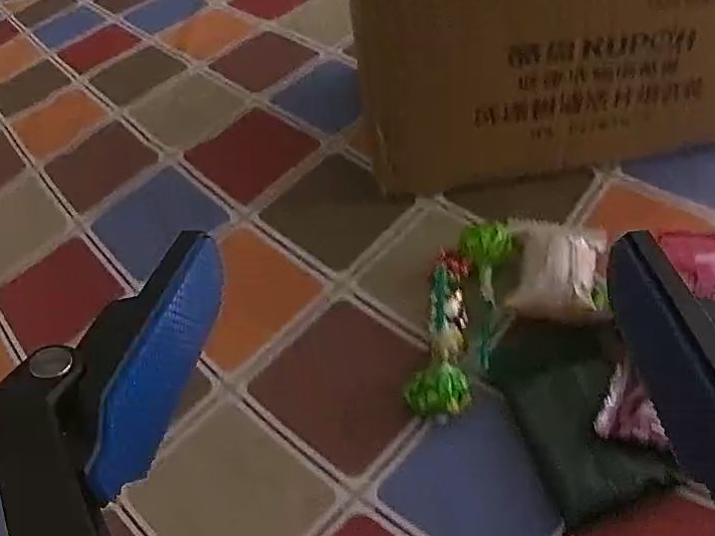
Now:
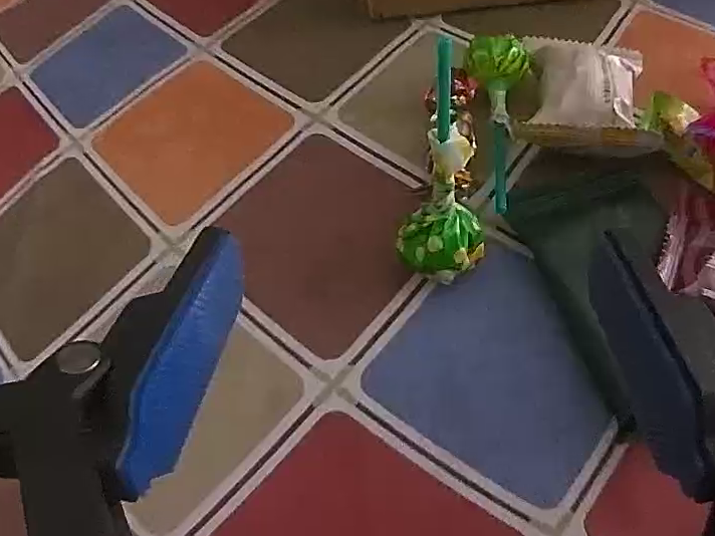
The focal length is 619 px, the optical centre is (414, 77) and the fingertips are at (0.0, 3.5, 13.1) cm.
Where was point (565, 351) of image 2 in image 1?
[530, 473]
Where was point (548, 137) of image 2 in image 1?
[523, 310]
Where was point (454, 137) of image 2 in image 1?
[448, 313]
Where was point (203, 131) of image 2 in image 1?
[247, 292]
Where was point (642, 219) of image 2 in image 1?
[593, 375]
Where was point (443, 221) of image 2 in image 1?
[439, 383]
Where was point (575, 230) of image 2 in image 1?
[541, 381]
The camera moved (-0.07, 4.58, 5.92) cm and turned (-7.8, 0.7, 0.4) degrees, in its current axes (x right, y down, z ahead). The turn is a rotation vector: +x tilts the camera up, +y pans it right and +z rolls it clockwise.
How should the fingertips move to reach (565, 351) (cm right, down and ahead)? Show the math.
Match in image 1: (530, 473)
Lens distortion: too large to triangulate
Estimated depth ≈ 16.5 cm
Right of the camera ≈ 4.4 cm
Down from the camera ≈ 8.0 cm
From the fingertips = (right, down, depth) - fingertips = (4.4, 8.0, 16.5) - (0.0, 3.5, 13.1) = (4.4, 4.5, 3.4) cm
Would closing now pinch that exact spot? no
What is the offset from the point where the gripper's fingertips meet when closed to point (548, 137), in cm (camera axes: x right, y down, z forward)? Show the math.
Match in image 1: (523, 310)
Lens distortion: too large to triangulate
Estimated depth ≈ 20.2 cm
Right of the camera = (x - centre x) * depth / focal length = (548 - 414) * 20.2 / 619 = 4.4 cm
Down from the camera = (y - centre y) * depth / focal length = (137 - 77) * 20.2 / 619 = 2.0 cm
From the fingertips = (right, down, depth) - fingertips = (4.4, 2.0, 20.2) - (0.0, 3.5, 13.1) = (4.4, -1.5, 7.1) cm
Would closing now pinch that exact spot? no
